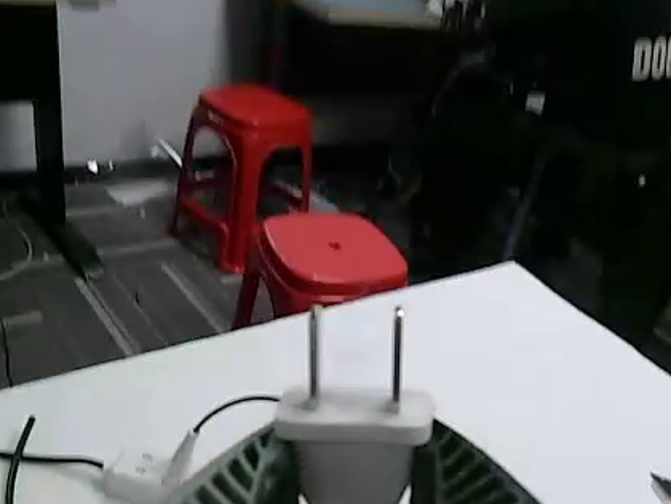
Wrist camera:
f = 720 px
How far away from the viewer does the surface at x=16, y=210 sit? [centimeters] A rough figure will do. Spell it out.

two hundred twenty-two centimetres

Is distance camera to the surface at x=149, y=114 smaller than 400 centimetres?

yes

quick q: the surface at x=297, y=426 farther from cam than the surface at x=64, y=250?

no

